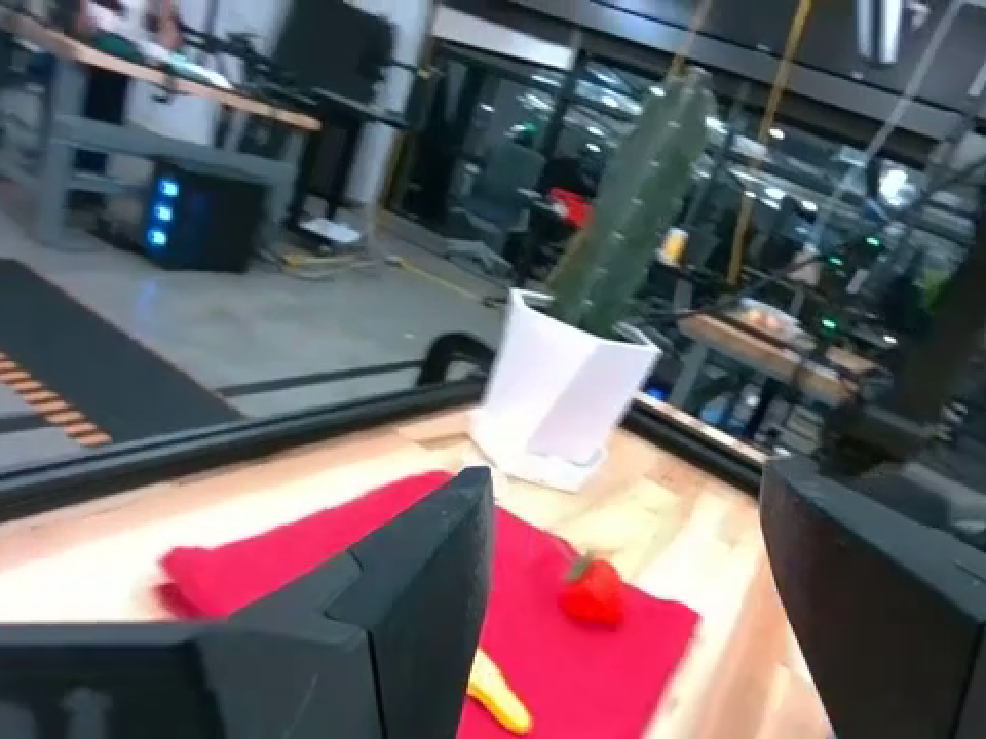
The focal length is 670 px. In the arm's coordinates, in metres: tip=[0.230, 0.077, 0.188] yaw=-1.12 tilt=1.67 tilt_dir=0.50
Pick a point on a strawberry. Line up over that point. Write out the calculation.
Strawberry: at (590, 594)
Spot straight below the gripper: below the image
Gap right in the image ≈ 0.074 m
Gap up in the image ≈ 0.264 m
Image right, in the arm's axes = (cos(yaw), sin(yaw)) = (cos(-1.12), sin(-1.12)) = (0.436, -0.900)
Image up, in the arm's axes = (-sin(yaw), cos(yaw)) = (0.900, 0.436)
Move = gap right · image right + gap up · image up = 0.074 · (0.436, -0.900) + 0.264 · (0.900, 0.436) = (0.270, 0.049) m
Goal = tip + move = (0.230, 0.077) + (0.270, 0.049) = (0.500, 0.126) m
Distance to move = √(0.270² + 0.049²) = 0.274 m
Lined up to begin with (within 0.02 m)? 0.274 ≥ 0.02, so no
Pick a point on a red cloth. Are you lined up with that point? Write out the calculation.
Red cloth: at (586, 674)
Spot straight below the gripper: below the image
Gap right in the image ≈ 0.080 m
Gap up in the image ≈ 0.222 m
Image right, in the arm's axes = (cos(yaw), sin(yaw)) = (cos(-1.12), sin(-1.12)) = (0.436, -0.900)
Image up, in the arm's axes = (-sin(yaw), cos(yaw)) = (0.900, 0.436)
Move = gap right · image right + gap up · image up = 0.080 · (0.436, -0.900) + 0.222 · (0.900, 0.436) = (0.235, 0.025) m
Goal = tip + move = (0.230, 0.077) + (0.235, 0.025) = (0.465, 0.102) m
Distance to move = √(0.235² + 0.025²) = 0.236 m
Lined up (within 0.02 m)? 0.236 ≥ 0.02, so no
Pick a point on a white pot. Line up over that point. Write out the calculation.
White pot: at (567, 376)
Spot straight below the gripper: below the image
Gap right in the image ≈ 0.023 m
Gap up in the image ≈ 0.431 m
Image right, in the arm's axes = (cos(yaw), sin(yaw)) = (cos(-1.12), sin(-1.12)) = (0.436, -0.900)
Image up, in the arm's axes = (-sin(yaw), cos(yaw)) = (0.900, 0.436)
Move = gap right · image right + gap up · image up = 0.023 · (0.436, -0.900) + 0.431 · (0.900, 0.436) = (0.398, 0.167) m
Goal = tip + move = (0.230, 0.077) + (0.398, 0.167) = (0.628, 0.244) m
Distance to move = √(0.398² + 0.167²) = 0.432 m
Lined up to begin with (within 0.02 m)? 0.432 ≥ 0.02, so no
